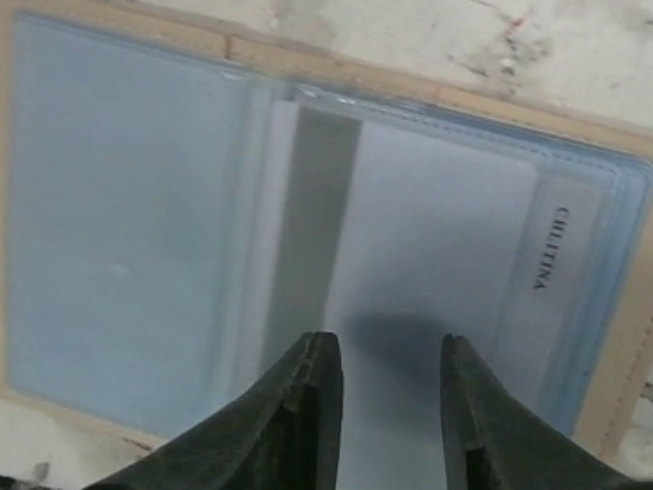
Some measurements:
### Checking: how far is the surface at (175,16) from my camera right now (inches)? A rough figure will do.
The camera is 6 in from the surface at (175,16).

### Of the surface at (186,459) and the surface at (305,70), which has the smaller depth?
Pretty sure it's the surface at (186,459).

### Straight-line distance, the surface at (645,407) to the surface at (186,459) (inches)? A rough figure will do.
They're about 5 in apart.

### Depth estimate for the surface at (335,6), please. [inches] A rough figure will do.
6 in.

